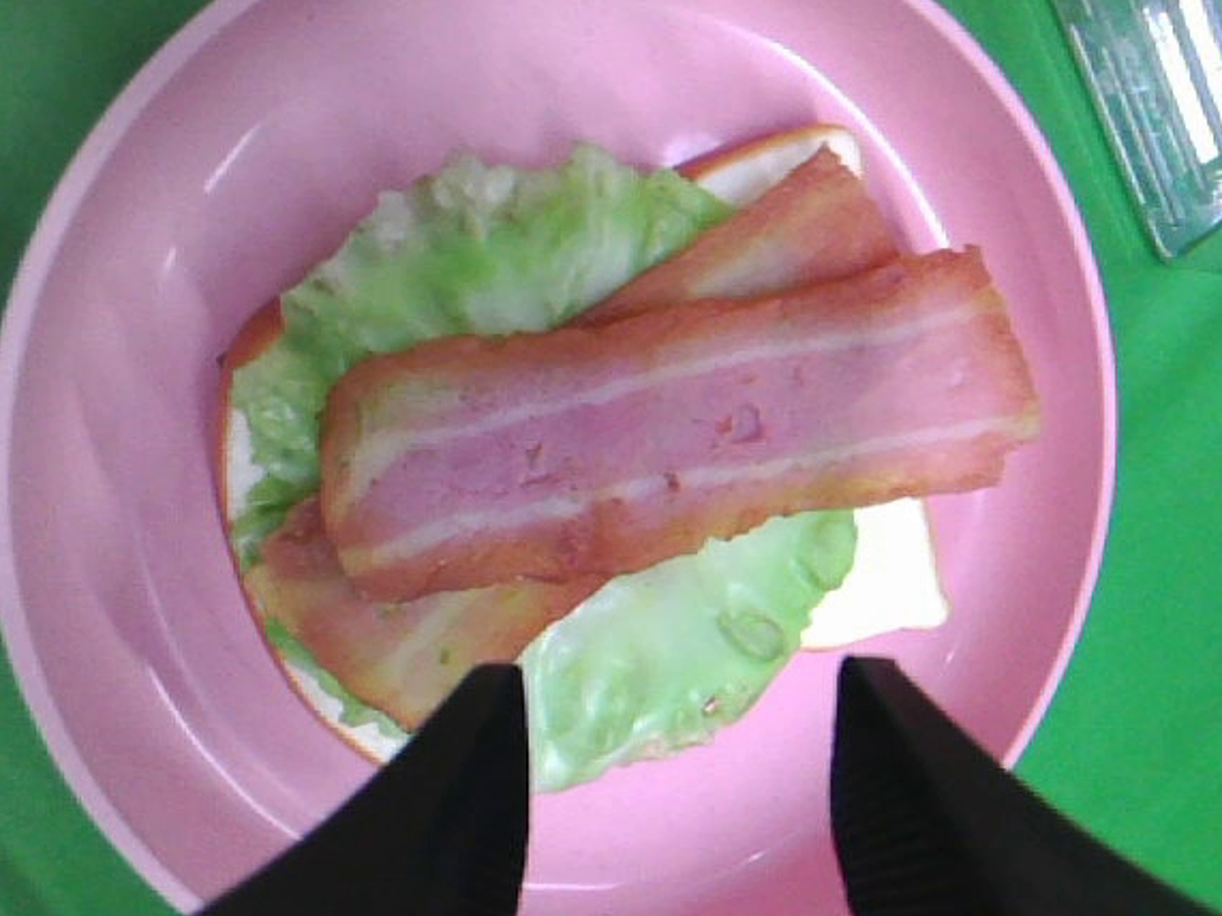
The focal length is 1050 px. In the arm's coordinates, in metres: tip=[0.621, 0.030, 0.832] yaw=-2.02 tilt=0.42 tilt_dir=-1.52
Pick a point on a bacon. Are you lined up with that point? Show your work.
Bacon: pixel (568, 452)
Where the gripper would land: (525, 576)
Error right in the image ≈ 0.007 m
Error up in the image ≈ 0.021 m
Image right, in the arm's axes = (cos(yaw), sin(yaw)) = (cos(-2.02), sin(-2.02)) = (-0.434, -0.901)
Image up, in the arm's axes = (-sin(yaw), cos(yaw)) = (0.901, -0.434)
Move = error right × image right + error up × image up = 0.007 × (-0.434, -0.901) + 0.021 × (0.901, -0.434) = (0.016, -0.015) m
New position = tip + move = (0.621, 0.030) + (0.016, -0.015) = (0.637, 0.015) m
Distance to move = √(0.016² + (-0.015)²) = 0.022 m
Lined up (within 0.02 m)? 0.022 ≥ 0.02, so no
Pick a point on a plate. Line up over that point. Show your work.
Plate: pixel (683, 874)
Where the gripper would land: (525, 576)
Error right in the image ≈ 0.038 m
Error up in the image ≈ -0.073 m
Image right, in the arm's axes = (cos(yaw), sin(yaw)) = (cos(-2.02), sin(-2.02)) = (-0.434, -0.901)
Image up, in the arm's axes = (-sin(yaw), cos(yaw)) = (0.901, -0.434)
Move = error right × image right + error up × image up = 0.038 × (-0.434, -0.901) + (-0.073) × (0.901, -0.434) = (-0.082, -0.003) m
New position = tip + move = (0.621, 0.030) + (-0.082, -0.003) = (0.539, 0.027) m
Distance to move = √((-0.082)² + (-0.003)²) = 0.082 m
Already lined up (within 0.02 m)? 0.082 ≥ 0.02, so no
